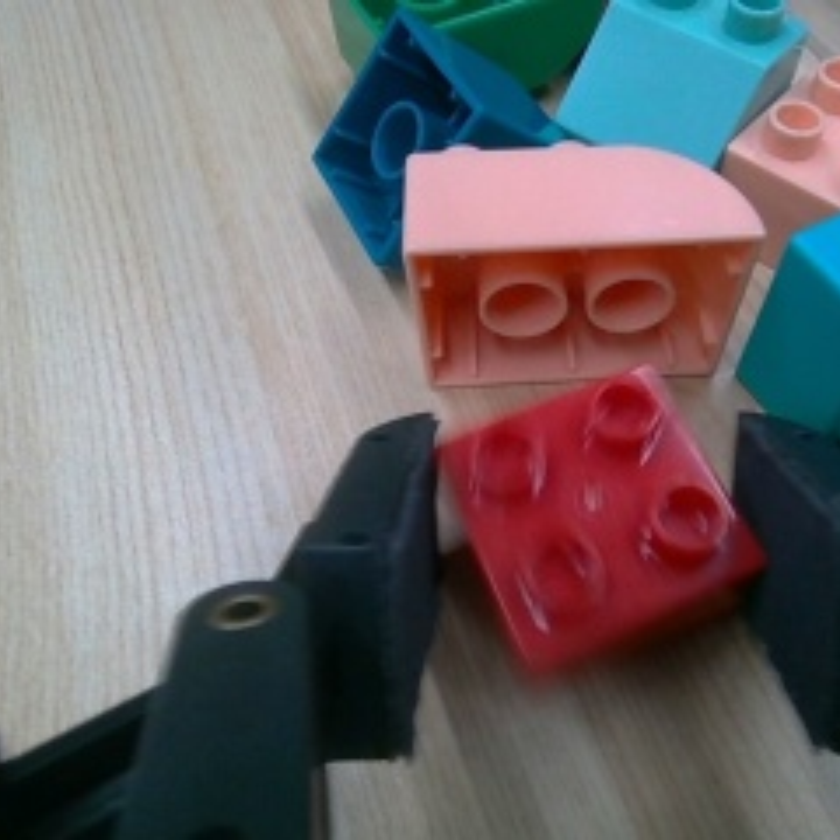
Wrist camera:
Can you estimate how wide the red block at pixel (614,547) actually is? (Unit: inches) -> 1.1
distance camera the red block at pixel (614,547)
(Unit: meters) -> 0.097
